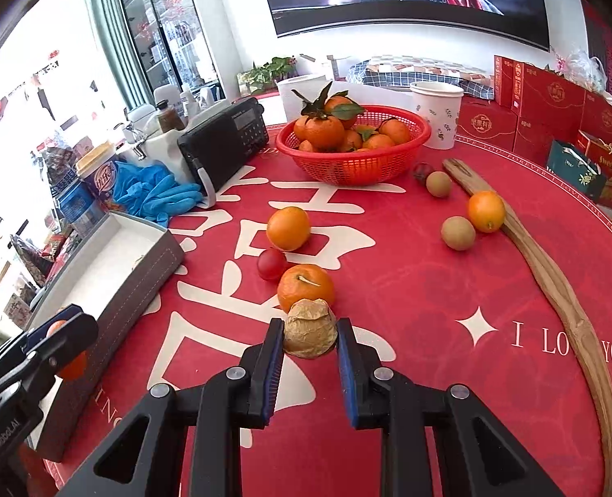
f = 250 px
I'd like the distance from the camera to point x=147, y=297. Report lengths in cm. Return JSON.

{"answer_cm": 18.9}

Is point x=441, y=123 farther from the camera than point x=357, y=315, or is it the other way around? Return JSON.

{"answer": "point x=441, y=123"}

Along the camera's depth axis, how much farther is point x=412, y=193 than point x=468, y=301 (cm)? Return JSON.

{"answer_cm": 8.8}

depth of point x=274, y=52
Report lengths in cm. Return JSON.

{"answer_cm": 148.4}

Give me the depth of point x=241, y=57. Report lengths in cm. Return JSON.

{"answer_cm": 159.6}

